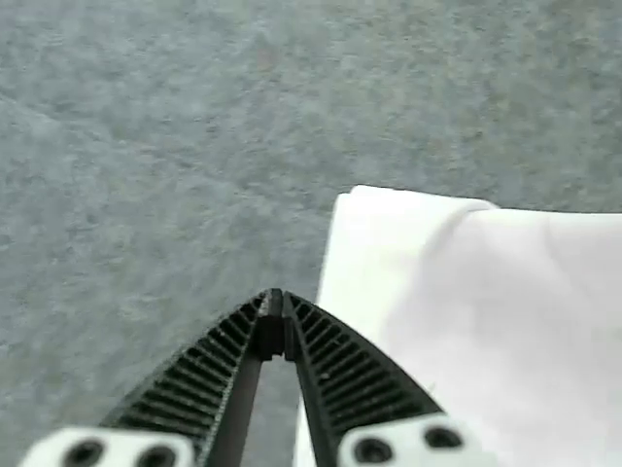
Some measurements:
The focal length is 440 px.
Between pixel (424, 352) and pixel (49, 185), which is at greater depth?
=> pixel (49, 185)
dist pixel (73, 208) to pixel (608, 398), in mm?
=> ~289 mm
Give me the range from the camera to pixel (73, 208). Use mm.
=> ~259 mm
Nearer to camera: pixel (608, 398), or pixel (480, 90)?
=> pixel (608, 398)
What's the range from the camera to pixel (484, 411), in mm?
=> ~201 mm
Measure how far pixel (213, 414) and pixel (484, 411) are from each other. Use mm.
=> ~161 mm
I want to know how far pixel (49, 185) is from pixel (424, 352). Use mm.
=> ~232 mm
